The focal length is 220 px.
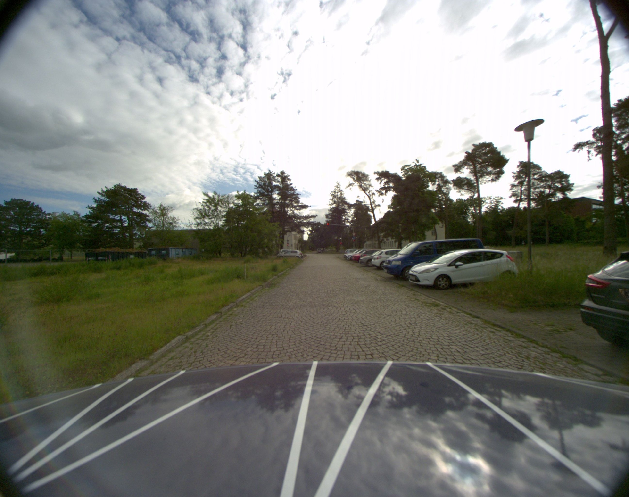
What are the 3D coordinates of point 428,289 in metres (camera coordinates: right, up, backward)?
(4.53, -1.54, -8.91)

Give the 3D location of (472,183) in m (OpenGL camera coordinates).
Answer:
(36.43, 15.52, -51.18)

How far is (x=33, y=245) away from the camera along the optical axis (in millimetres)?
56497

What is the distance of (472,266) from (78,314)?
489 inches

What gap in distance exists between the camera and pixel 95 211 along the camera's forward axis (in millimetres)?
47863

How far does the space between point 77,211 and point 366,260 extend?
250ft

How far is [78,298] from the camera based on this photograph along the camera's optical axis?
747 centimetres

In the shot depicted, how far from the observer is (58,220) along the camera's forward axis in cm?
5485

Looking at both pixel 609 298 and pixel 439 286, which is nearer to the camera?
pixel 609 298

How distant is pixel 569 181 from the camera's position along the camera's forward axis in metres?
47.4

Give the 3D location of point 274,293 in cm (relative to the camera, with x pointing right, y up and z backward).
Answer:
(-166, -170, -897)

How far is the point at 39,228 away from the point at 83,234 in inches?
432

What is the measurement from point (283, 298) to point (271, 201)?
4740 centimetres

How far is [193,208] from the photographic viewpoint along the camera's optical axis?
3211 cm

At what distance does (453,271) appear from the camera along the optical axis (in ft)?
26.9

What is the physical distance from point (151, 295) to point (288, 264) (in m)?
13.7

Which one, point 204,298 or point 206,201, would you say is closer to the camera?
point 204,298

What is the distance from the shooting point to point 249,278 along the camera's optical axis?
1094 centimetres

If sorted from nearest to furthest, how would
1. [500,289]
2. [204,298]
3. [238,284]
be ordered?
[500,289]
[204,298]
[238,284]

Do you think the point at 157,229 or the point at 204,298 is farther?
the point at 157,229

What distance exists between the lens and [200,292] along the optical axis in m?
8.28

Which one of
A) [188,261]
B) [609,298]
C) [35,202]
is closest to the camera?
[609,298]

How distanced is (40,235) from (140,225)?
3876cm
